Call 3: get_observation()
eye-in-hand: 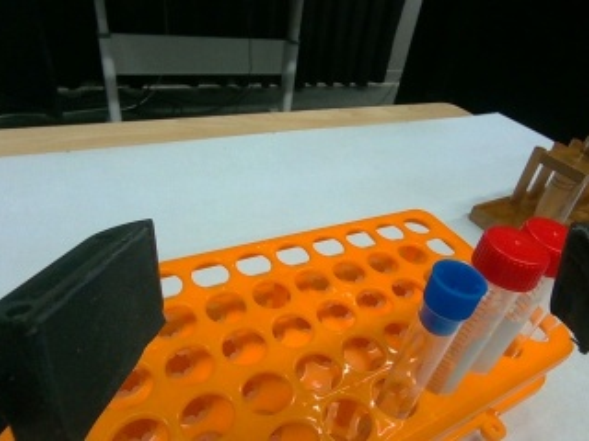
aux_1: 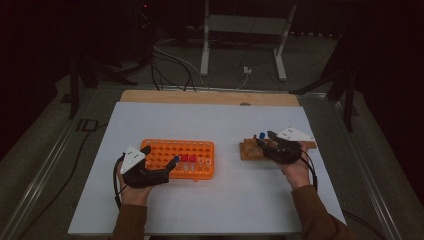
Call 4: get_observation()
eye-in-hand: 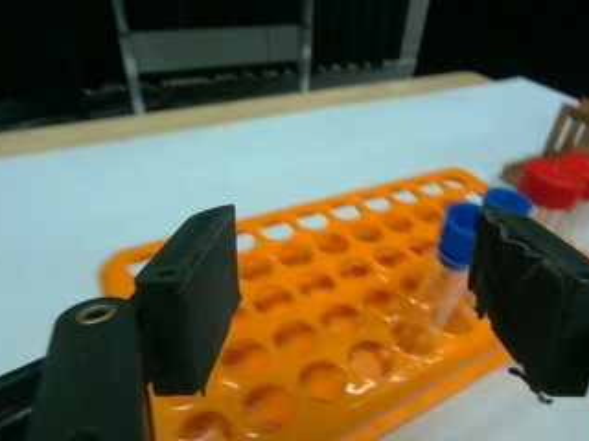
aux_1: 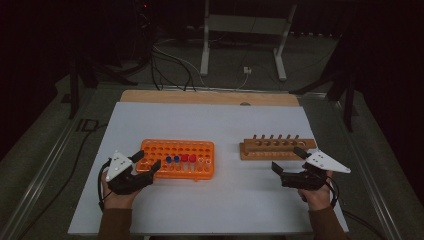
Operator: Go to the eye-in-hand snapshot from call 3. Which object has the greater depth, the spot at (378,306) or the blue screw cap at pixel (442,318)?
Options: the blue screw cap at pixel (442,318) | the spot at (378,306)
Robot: the spot at (378,306)
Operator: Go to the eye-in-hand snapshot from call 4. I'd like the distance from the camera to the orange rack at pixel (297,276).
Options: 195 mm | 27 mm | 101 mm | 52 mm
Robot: 195 mm
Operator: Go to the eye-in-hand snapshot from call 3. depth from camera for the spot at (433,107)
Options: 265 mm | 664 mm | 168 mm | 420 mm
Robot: 664 mm
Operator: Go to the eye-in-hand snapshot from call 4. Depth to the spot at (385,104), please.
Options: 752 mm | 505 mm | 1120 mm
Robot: 505 mm
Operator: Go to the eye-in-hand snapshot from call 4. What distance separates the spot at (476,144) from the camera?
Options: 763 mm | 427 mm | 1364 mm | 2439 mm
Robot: 427 mm
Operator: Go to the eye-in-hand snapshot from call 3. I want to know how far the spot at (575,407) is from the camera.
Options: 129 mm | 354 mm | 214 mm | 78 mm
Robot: 214 mm
